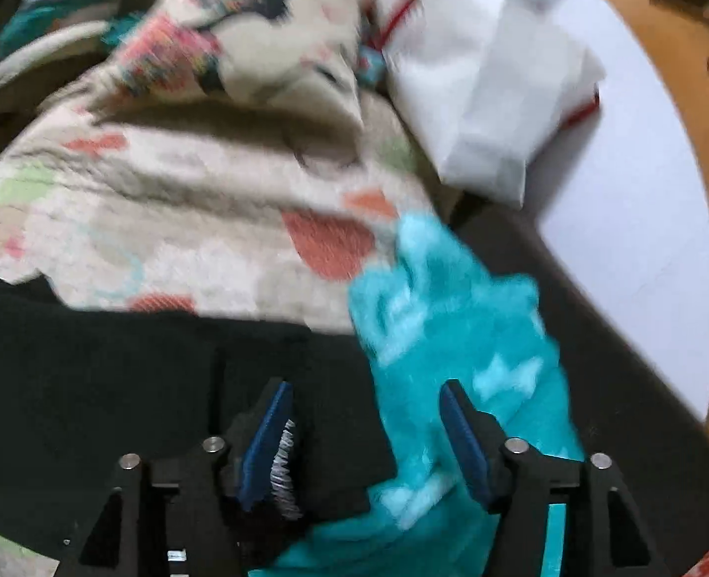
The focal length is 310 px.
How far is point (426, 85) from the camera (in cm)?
37.9

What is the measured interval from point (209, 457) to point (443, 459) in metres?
0.12

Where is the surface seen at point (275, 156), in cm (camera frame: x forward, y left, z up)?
(35.2, 10.1, 16.6)

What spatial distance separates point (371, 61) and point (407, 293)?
0.43 metres

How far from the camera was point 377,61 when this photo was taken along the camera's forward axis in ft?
1.40

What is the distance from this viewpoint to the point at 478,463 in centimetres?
7.0

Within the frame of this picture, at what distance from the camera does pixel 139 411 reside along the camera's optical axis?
149mm

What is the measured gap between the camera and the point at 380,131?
46.7cm

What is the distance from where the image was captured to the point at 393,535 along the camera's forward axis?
112 mm

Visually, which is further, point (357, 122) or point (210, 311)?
point (357, 122)

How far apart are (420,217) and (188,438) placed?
0.29 m

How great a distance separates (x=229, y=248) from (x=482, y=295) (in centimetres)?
23.6

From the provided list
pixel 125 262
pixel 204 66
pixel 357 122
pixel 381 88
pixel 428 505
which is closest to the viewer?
pixel 428 505

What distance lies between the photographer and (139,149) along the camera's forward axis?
26.4 centimetres

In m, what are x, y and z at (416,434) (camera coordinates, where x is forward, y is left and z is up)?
(0.148, -0.033, -0.078)

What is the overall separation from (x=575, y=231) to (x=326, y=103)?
42.2 centimetres

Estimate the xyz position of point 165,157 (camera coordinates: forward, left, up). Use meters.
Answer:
(0.277, 0.216, 0.151)

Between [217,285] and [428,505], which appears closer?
[428,505]

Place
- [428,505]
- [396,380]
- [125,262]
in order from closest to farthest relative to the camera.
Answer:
[428,505], [396,380], [125,262]

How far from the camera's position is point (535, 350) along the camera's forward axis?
213mm

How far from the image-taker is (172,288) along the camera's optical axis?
222mm

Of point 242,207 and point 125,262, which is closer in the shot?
point 125,262

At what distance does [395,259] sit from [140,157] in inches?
12.62
